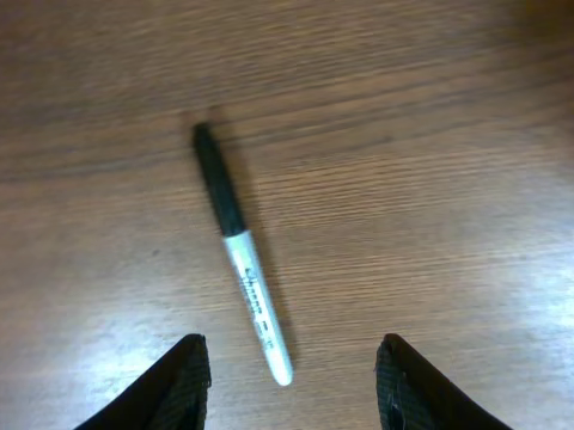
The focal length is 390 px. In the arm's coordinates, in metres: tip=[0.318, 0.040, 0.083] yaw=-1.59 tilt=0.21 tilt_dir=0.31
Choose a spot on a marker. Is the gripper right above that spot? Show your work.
Marker: at (239, 244)
Spot straight below the gripper: (309, 236)
Offset right in the picture: about -0.032 m
Offset up in the picture: about -0.001 m
Picture right, in the arm's axes = (cos(yaw), sin(yaw)) = (cos(-1.59), sin(-1.59)) = (-0.019, -1.000)
Picture up, in the arm's axes = (-sin(yaw), cos(yaw)) = (1.000, -0.019)
Move = offset right * picture right + offset up * picture up = -0.032 * (-0.019, -1.000) + (-0.001) * (1.000, -0.019) = (0.000, 0.032) m
New position = tip + move = (0.318, 0.040) + (0.000, 0.032) = (0.318, 0.072) m
Distance to move = sqrt(0.000^2 + 0.032^2) = 0.032 m
Lined up (within 0.02 m)? 0.032 >= 0.02, so no
